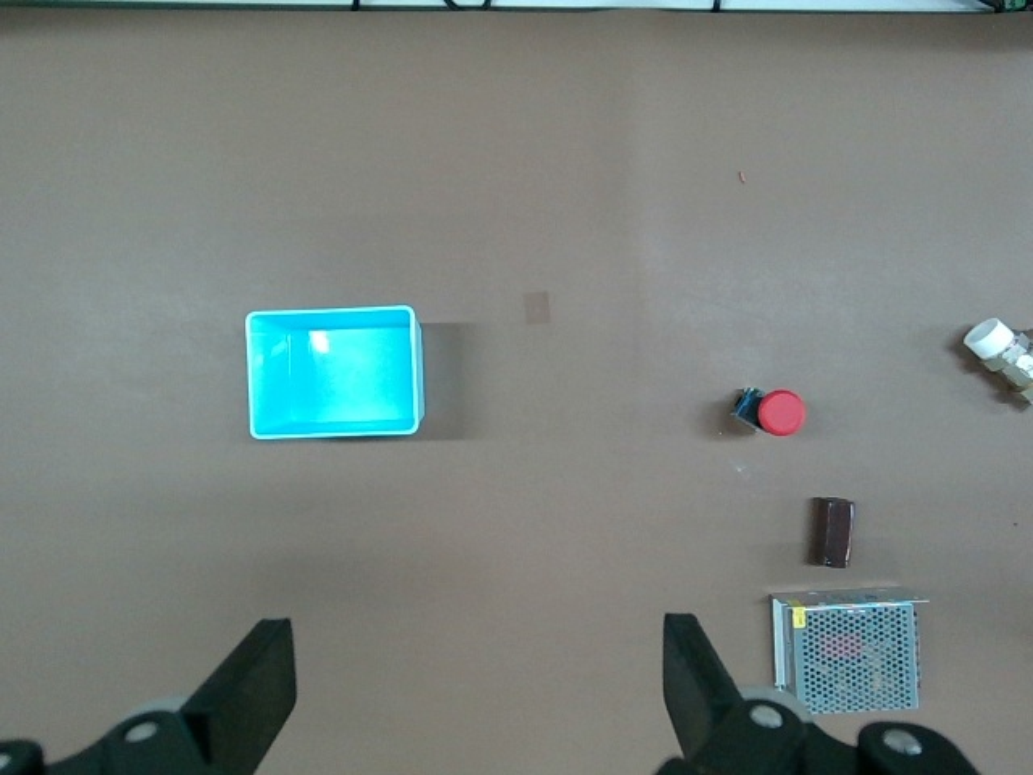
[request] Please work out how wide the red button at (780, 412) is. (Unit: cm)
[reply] 4.1 centimeters
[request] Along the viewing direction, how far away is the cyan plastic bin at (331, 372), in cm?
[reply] 60.2 centimeters
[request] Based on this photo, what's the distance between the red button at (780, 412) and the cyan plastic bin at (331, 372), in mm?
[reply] 410 millimeters
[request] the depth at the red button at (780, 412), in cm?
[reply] 52.7 centimeters
